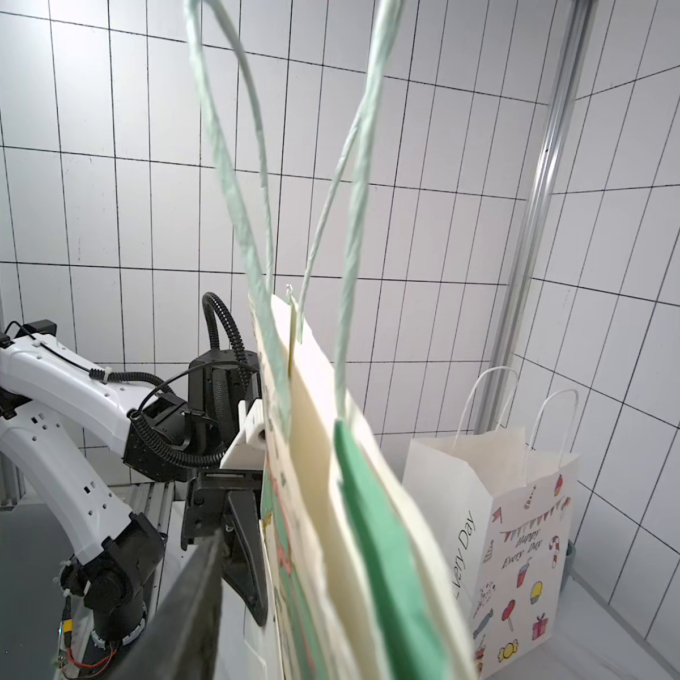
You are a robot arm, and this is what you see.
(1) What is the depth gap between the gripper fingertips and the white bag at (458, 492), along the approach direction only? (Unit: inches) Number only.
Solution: 10.8
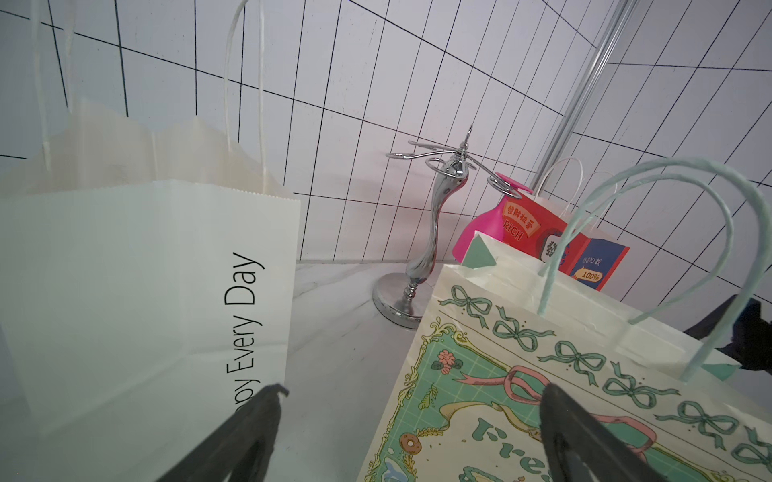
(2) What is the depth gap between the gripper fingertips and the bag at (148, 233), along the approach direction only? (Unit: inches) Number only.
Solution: 2.4
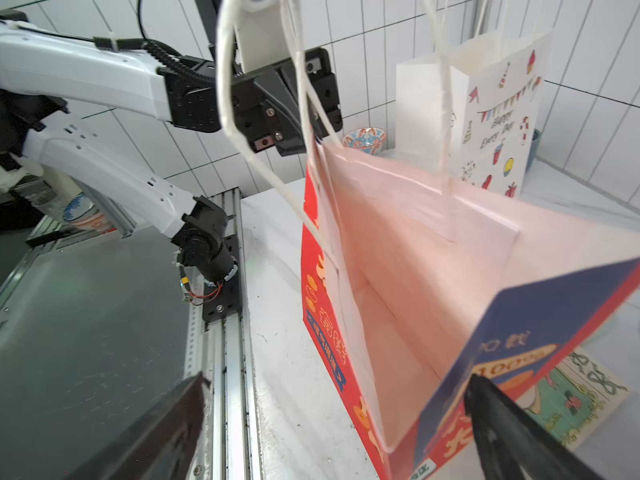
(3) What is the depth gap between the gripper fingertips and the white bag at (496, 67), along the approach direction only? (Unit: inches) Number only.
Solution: 12.9
